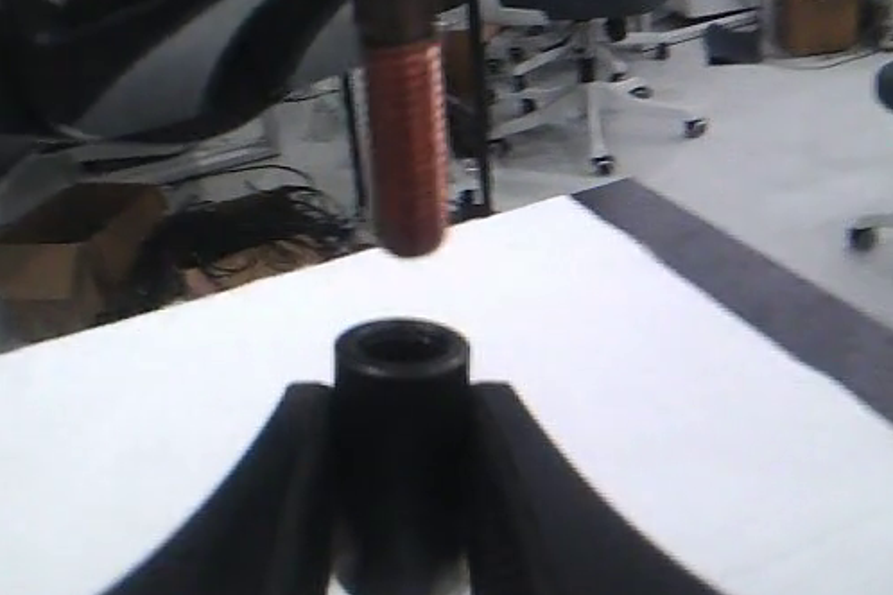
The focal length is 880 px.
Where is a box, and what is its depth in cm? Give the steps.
Position in the image: (58, 264)
Edge pixels: (5, 305), (164, 201)
Apparent size = sqrt((164 - 5)**2 + (305 - 201)**2) = 190 px
Real size ~ 43.0 cm
Distance = focal length * real size / apparent size = 880 * 43.0 / 190 = 199.2 cm
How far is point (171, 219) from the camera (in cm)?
214.7
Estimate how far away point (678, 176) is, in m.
2.406
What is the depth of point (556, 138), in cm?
275.4
